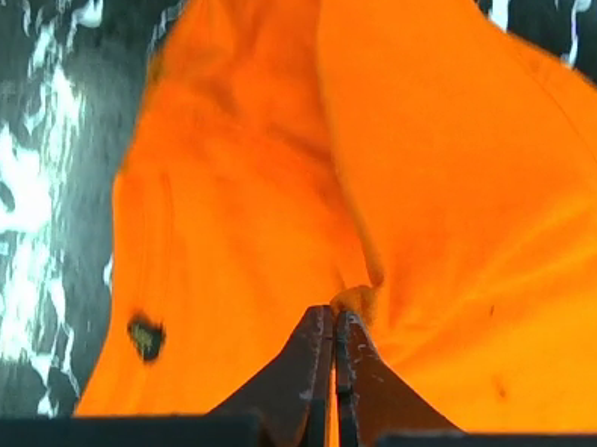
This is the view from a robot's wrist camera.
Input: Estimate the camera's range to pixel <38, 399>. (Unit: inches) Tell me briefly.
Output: In camera coordinates, pixel <38, 399> has a depth of 10 in.
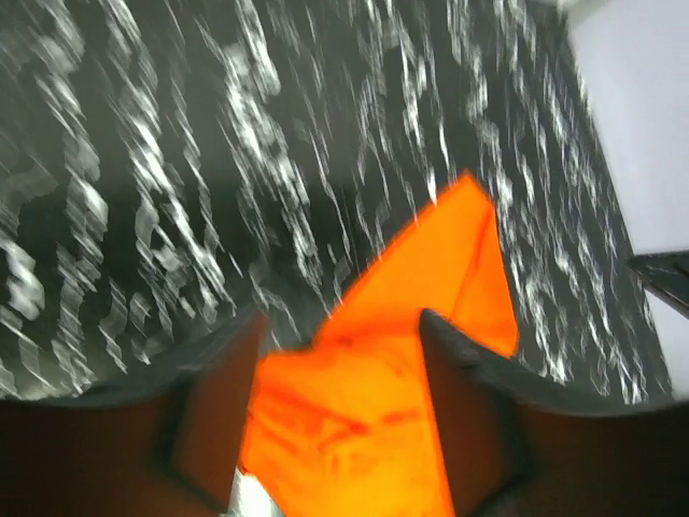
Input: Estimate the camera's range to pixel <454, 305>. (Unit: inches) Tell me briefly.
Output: In camera coordinates, pixel <454, 305> has a depth of 20 in.
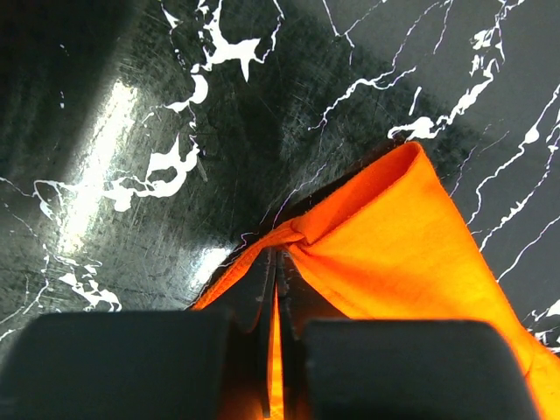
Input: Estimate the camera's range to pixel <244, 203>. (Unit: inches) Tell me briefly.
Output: In camera coordinates, pixel <244, 203> has a depth of 6 in.
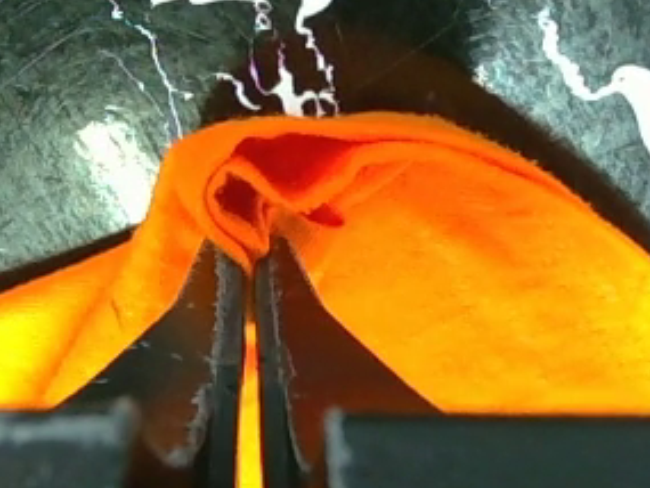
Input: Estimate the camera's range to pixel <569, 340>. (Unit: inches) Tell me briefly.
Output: In camera coordinates, pixel <569, 340> has a depth of 7 in.
